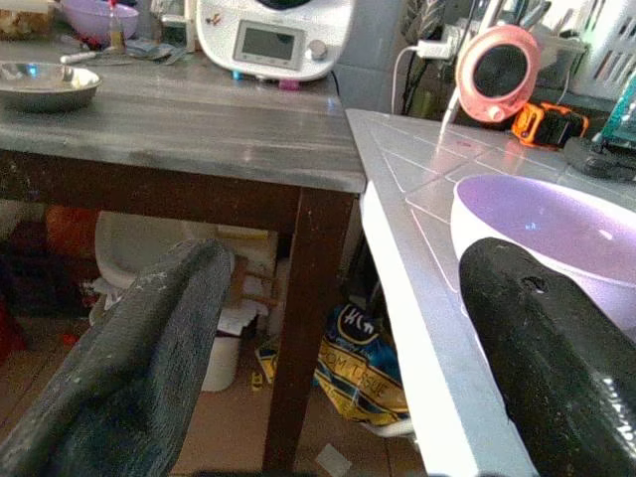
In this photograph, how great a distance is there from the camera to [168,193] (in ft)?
1.476

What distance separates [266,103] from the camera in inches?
24.81

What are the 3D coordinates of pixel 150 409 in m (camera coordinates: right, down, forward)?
(-0.026, 0.026, 0.060)

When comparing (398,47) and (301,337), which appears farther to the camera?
(398,47)

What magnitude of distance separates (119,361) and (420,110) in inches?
36.62

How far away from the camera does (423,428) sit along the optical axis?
0.680 feet

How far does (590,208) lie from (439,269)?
118 millimetres

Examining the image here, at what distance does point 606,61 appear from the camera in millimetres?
709

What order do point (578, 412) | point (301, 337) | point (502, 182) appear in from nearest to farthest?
1. point (578, 412)
2. point (502, 182)
3. point (301, 337)

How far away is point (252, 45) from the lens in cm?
72.3

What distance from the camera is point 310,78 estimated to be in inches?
28.86

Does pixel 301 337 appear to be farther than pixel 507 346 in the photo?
Yes

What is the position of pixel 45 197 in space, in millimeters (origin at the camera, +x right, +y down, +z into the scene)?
(-309, -46, 448)

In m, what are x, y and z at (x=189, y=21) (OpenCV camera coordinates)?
(-0.276, -0.453, 0.836)

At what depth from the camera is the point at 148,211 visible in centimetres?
46.7

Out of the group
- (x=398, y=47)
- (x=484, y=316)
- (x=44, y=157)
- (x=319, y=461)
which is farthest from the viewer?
(x=398, y=47)

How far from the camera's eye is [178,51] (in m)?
0.813

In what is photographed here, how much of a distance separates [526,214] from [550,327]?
26.5 cm

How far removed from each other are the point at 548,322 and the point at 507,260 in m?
0.022

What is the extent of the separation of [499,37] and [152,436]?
74.8cm

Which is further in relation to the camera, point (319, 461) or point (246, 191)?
point (319, 461)

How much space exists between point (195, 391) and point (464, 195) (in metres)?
0.243

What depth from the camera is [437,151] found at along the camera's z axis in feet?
1.889
